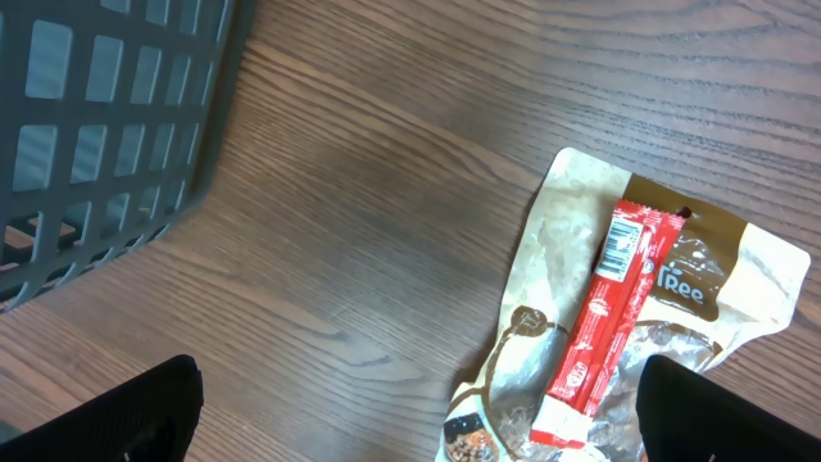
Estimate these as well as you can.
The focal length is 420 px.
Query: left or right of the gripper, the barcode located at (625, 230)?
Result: Right, I think.
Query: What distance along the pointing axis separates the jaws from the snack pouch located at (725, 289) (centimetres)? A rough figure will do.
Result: The snack pouch located at (725, 289): 12 centimetres.
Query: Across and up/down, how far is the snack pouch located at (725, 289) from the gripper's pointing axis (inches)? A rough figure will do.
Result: Move the gripper 7 inches to the right and 2 inches down.
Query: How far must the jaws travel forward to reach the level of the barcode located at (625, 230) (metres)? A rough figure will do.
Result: Around 0.13 metres to go.
